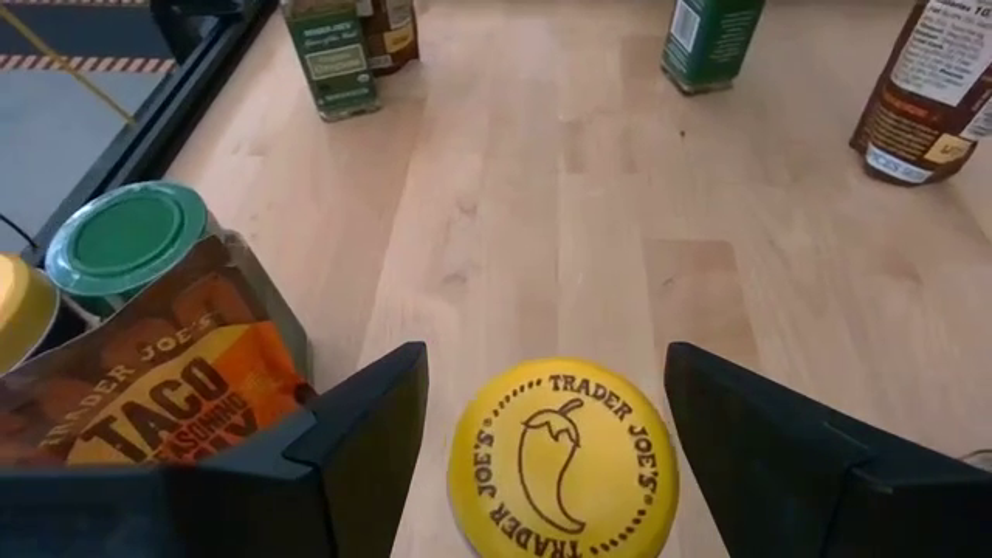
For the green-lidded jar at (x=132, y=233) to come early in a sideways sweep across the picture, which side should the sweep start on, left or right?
left
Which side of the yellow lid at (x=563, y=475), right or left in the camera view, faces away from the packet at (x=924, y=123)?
left
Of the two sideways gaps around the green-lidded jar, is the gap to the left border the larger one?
no
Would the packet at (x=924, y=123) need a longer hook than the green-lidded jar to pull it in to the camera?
yes
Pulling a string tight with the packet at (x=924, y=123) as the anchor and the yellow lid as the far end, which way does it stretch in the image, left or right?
left
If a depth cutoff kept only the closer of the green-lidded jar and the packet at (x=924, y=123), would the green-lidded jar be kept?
yes
